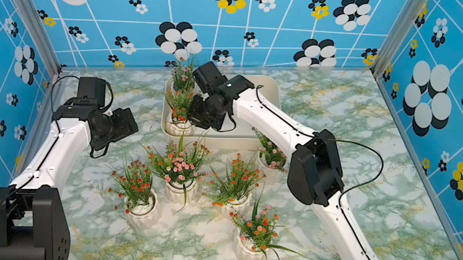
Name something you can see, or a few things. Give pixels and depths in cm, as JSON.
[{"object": "potted plant orange centre", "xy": [234, 189], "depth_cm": 82.0}, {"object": "potted plant front", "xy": [257, 233], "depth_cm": 70.7}, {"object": "potted plant pink centre", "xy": [179, 166], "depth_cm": 80.8}]
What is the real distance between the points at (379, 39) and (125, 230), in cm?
103.4
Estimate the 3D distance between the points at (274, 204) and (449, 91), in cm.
57.4
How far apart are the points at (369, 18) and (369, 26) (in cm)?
3.5
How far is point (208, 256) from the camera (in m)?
0.83
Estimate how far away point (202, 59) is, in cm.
121.7
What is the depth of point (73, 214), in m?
0.90
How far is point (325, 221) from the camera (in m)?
0.66
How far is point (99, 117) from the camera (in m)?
0.68
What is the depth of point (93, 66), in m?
1.27
